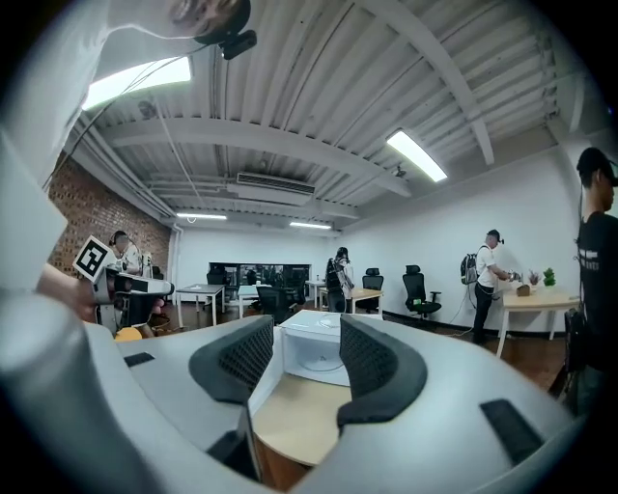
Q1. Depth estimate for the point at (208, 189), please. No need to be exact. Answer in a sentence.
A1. It's about 235 centimeters away.

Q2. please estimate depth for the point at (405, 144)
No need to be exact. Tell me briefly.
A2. 109 centimeters or so.

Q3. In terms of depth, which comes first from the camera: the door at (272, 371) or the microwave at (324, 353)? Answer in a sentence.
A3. The closer one is the door.

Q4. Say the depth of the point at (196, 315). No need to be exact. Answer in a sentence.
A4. It's 287 centimeters away.

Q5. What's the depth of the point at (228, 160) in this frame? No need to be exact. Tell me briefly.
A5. About 211 centimeters from the camera.

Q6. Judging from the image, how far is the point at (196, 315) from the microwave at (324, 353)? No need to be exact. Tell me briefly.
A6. Approximately 374 centimeters.

